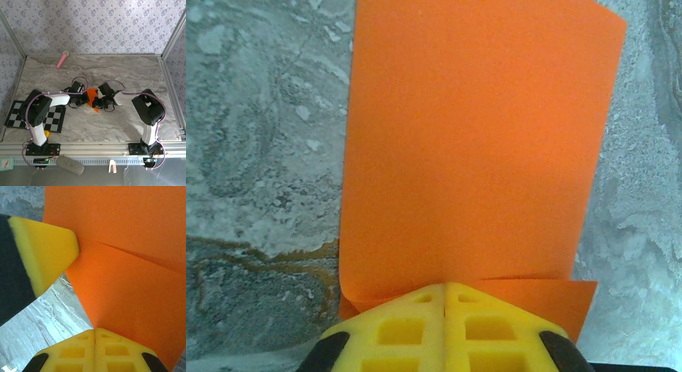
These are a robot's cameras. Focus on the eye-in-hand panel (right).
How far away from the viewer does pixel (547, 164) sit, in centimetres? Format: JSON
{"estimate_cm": 10.7}

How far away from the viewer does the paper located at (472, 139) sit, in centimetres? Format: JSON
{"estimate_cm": 8.7}

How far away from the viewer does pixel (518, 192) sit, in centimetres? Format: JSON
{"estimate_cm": 10.1}

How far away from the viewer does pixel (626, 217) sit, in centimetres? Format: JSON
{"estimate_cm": 15.2}

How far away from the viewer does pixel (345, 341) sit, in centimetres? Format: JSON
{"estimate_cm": 6.0}

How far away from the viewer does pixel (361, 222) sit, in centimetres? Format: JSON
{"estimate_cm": 7.4}

